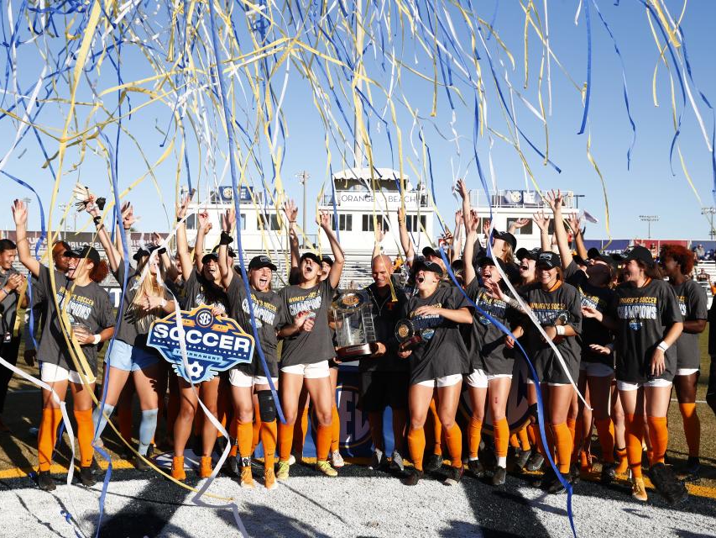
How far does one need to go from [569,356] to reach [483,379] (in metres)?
0.67

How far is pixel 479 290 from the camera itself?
528 centimetres

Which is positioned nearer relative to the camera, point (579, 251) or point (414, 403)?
point (414, 403)

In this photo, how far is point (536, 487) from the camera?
16.2 feet

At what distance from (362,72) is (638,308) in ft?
10.1

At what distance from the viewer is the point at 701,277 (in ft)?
127

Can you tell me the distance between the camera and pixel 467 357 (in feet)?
17.0

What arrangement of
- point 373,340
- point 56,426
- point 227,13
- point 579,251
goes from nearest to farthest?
point 227,13
point 56,426
point 373,340
point 579,251

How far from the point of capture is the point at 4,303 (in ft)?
20.0

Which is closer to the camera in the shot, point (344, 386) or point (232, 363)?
point (232, 363)

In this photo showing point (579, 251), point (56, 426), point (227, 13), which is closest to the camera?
point (227, 13)

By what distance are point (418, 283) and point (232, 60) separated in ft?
9.91

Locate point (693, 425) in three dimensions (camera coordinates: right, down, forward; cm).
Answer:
(257, 120, 520)

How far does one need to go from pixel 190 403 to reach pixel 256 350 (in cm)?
64

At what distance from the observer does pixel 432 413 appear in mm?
5640

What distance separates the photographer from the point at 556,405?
4862mm

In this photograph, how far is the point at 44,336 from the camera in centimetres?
474

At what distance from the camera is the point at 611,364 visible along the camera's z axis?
5.19 meters

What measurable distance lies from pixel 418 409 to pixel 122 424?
2655 mm

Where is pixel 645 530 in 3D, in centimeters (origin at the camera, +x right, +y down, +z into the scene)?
(173, 156, 407)

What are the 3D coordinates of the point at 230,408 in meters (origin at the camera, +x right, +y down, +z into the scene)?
(-1.06, 1.15, 5.63)

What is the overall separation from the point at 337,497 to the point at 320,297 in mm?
1477
